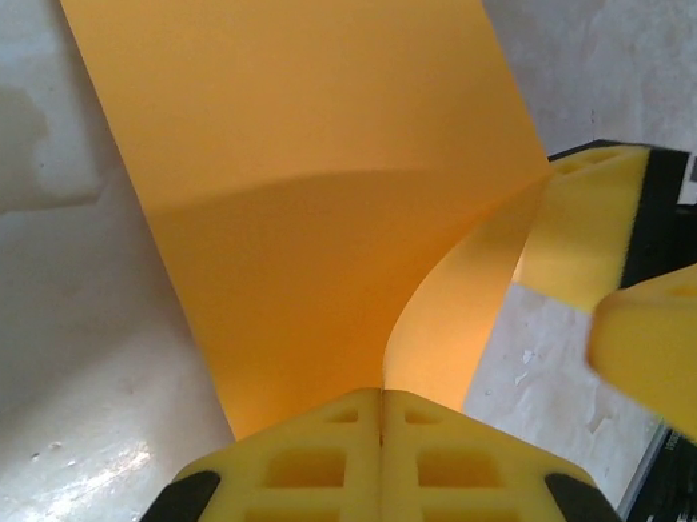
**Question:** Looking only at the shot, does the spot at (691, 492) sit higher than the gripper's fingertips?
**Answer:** No.

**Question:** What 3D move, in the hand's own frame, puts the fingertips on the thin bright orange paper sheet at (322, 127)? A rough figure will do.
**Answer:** The fingertips need to go 1in to the left, 1in up and 2in forward.

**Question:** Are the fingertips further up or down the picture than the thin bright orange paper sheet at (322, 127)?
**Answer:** In the picture, the fingertips appear further down.

